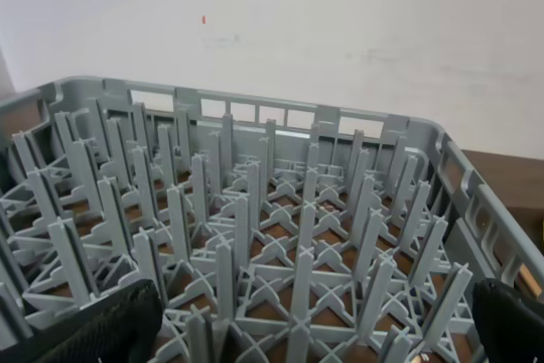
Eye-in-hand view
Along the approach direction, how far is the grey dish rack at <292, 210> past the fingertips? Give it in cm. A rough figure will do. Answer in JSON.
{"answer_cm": 25}

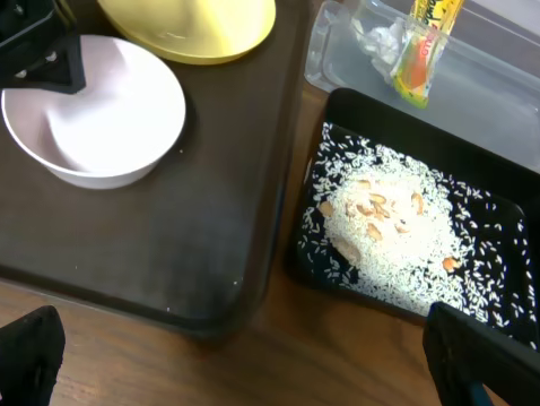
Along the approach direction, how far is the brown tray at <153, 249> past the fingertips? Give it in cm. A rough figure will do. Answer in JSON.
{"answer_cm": 16}

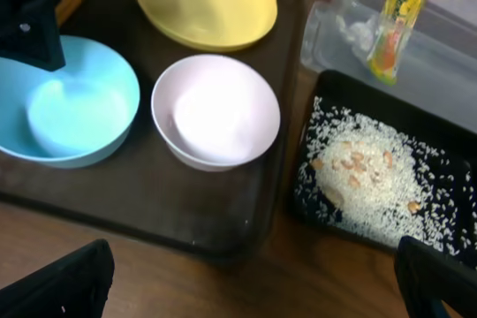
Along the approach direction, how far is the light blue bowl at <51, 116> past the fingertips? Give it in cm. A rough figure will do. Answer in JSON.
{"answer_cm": 18}

